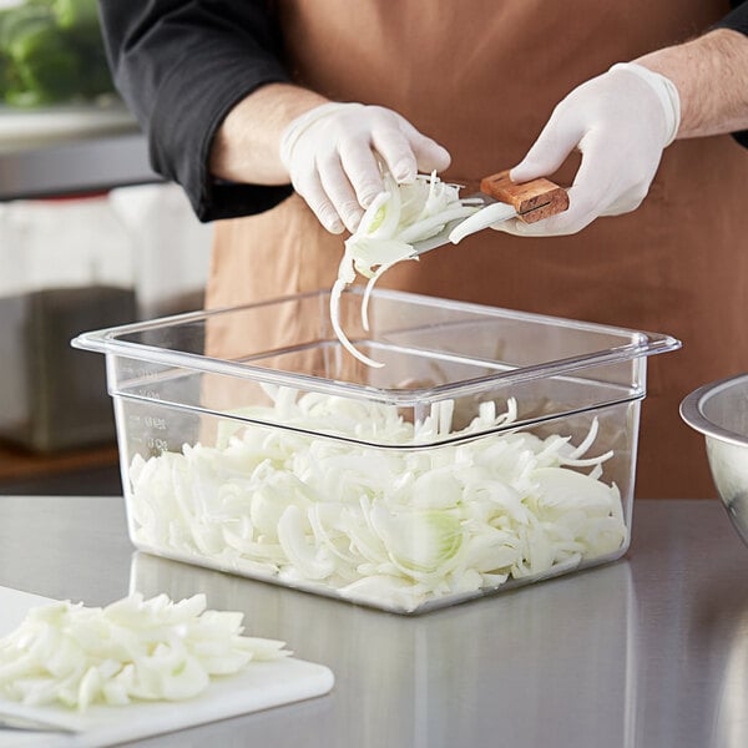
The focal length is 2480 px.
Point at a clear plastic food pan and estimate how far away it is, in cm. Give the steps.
Location: (378, 444)
Edge pixels: (119, 434), (632, 454)
Span in the image = sqrt((632 - 119)**2 + (454 - 434)**2) = 513 px
Actual span ~ 33.3 cm
Depth = focal length * actual span / span in the image = 2480 * 33.3 / 513 = 161.0 cm
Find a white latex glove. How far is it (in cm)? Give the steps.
Location: (605, 145)
Edge pixels: (527, 234), (662, 77)
Span in the image = sqrt((662 - 527)**2 + (234 - 77)**2) = 207 px
Actual span ~ 14.9 cm
Depth = focal length * actual span / span in the image = 2480 * 14.9 / 207 = 178.5 cm
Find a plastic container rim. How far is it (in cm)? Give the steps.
Location: (380, 393)
Edge pixels: (71, 343), (675, 348)
Span in the image = sqrt((675 - 71)**2 + (348 - 343)**2) = 604 px
Actual span ~ 39.1 cm
Depth = focal length * actual span / span in the image = 2480 * 39.1 / 604 = 160.5 cm
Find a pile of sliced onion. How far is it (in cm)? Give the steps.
Location: (380, 504)
Edge pixels: (130, 496), (620, 508)
Span in the image = sqrt((620 - 130)**2 + (508 - 496)**2) = 490 px
Actual span ~ 30.9 cm
Depth = focal length * actual span / span in the image = 2480 * 30.9 / 490 = 156.4 cm
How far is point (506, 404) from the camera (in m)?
1.580
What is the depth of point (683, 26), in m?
2.014
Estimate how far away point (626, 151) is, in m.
1.779
